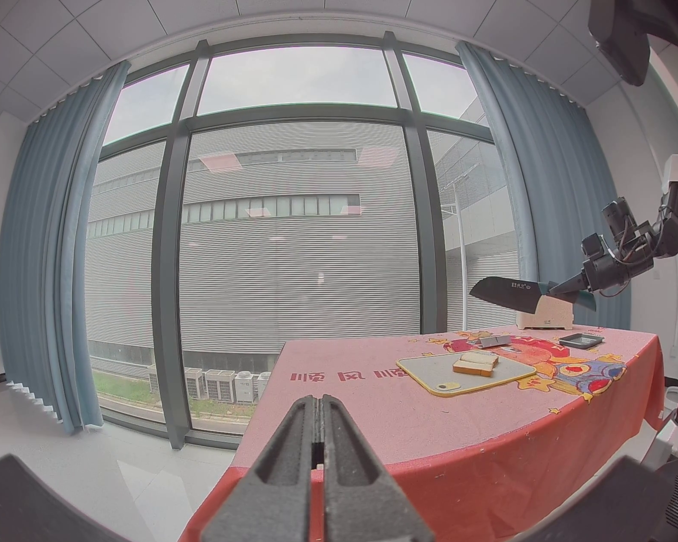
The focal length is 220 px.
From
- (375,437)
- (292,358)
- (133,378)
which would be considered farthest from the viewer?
(133,378)

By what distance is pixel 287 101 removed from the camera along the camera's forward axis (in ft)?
4.019

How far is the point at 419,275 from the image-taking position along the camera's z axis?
4.142 ft

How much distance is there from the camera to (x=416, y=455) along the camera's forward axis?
0.600ft

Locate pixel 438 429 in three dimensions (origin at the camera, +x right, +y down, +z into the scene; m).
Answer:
(0.126, 0.188, 0.226)

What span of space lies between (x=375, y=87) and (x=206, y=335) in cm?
195.6

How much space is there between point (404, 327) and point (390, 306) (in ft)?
0.496

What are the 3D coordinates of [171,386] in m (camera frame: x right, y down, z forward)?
(-0.885, 0.619, 0.899)

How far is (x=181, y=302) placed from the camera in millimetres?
1083

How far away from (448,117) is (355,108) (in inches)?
25.45

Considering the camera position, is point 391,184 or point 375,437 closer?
point 375,437

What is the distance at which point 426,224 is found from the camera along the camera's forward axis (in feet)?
3.888

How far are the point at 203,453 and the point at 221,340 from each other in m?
0.674

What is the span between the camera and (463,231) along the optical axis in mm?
1285

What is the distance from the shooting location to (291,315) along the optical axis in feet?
3.804

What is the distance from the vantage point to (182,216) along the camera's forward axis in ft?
3.665

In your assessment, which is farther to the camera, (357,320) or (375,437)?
(357,320)

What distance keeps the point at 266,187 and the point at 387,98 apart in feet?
3.452

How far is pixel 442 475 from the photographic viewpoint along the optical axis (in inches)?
6.30

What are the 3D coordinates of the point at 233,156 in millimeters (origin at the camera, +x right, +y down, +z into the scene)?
(-615, -706, 1176)

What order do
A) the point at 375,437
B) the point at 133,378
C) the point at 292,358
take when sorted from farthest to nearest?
the point at 133,378, the point at 292,358, the point at 375,437

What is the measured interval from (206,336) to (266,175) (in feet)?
3.240
